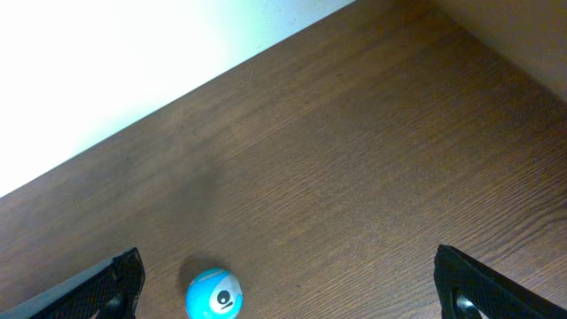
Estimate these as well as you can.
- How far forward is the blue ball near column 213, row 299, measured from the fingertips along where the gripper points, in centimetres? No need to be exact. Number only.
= 13
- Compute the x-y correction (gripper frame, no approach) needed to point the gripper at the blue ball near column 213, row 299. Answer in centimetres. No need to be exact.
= 7 left, then 17 down
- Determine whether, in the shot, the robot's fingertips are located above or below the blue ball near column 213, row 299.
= above
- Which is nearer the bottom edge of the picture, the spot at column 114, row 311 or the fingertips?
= the spot at column 114, row 311
